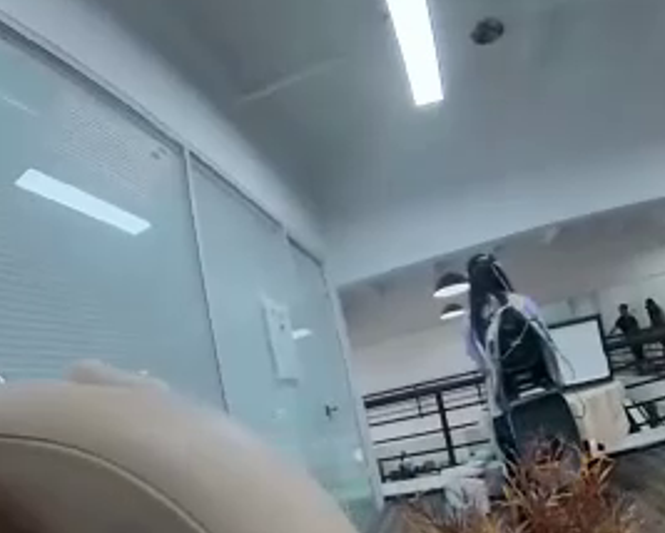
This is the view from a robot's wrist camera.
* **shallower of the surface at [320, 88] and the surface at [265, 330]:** the surface at [265, 330]
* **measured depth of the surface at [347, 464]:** 2.5 metres
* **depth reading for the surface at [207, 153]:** 2.0 metres
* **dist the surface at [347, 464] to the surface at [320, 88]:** 3.1 metres
